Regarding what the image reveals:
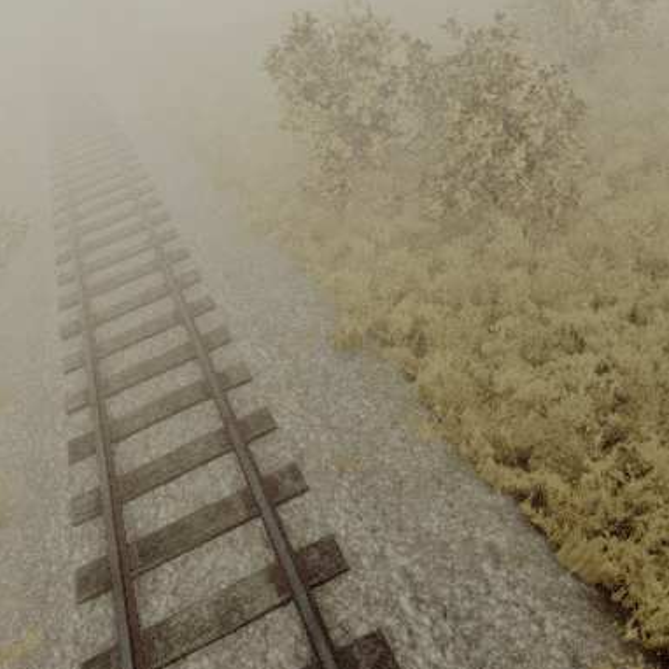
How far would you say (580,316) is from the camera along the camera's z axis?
7247 millimetres

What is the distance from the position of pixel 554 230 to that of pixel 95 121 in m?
17.7

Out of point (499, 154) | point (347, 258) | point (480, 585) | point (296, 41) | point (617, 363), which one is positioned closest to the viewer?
point (480, 585)

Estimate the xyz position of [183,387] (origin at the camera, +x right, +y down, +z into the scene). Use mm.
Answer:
(-2033, 739, 7470)

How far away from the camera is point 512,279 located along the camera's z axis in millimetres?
8461

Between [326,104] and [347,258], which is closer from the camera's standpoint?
[347,258]

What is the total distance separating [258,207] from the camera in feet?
40.9

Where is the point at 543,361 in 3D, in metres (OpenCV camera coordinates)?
(2.72, 0.38, 7.30)

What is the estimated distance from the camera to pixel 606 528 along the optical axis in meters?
5.24

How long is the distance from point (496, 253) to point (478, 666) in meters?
6.30

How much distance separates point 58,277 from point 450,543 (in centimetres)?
939

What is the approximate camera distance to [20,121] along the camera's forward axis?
2511 cm

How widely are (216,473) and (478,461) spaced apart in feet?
9.56

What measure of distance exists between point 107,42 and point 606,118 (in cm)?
3358

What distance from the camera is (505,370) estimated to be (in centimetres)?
694

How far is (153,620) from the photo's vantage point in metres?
4.95

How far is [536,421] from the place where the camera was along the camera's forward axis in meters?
6.28

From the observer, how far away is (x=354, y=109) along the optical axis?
1025 centimetres

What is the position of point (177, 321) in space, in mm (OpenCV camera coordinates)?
(-2453, -173, 8815)

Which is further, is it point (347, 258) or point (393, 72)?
point (393, 72)

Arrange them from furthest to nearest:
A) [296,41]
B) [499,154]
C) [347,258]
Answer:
[296,41] → [347,258] → [499,154]

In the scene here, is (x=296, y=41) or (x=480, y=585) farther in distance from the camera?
(x=296, y=41)
